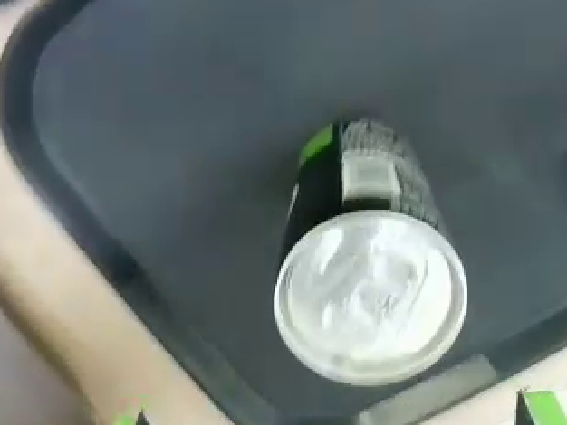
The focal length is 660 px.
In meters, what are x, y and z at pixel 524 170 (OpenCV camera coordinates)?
(0.105, -0.018, 0.273)

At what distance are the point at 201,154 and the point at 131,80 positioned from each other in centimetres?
4.4

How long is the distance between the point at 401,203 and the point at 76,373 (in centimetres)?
23.3

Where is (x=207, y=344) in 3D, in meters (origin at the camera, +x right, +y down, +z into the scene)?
(-0.038, 0.065, 0.319)

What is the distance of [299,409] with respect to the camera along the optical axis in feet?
1.085

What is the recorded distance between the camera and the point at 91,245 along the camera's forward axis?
301 mm

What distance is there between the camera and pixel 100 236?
300 millimetres

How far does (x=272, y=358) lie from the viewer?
1.048 feet

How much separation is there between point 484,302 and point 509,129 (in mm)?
85

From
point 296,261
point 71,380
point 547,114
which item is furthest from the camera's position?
point 71,380

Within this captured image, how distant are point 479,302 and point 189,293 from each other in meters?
0.138

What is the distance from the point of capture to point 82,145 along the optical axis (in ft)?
0.935

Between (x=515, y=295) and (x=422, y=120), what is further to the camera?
(x=515, y=295)

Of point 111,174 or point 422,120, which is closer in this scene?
point 422,120

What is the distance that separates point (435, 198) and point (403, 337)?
11.7 centimetres

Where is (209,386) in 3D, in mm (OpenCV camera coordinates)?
(-38, 87, 322)

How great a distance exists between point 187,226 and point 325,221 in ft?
0.451

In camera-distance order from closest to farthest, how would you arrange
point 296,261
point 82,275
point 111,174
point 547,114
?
point 296,261, point 547,114, point 111,174, point 82,275

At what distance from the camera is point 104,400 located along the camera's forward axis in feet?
1.116

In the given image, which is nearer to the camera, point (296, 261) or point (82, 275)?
point (296, 261)

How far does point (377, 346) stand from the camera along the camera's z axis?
178 millimetres

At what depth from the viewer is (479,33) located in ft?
0.831

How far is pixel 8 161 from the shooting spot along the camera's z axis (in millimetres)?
292
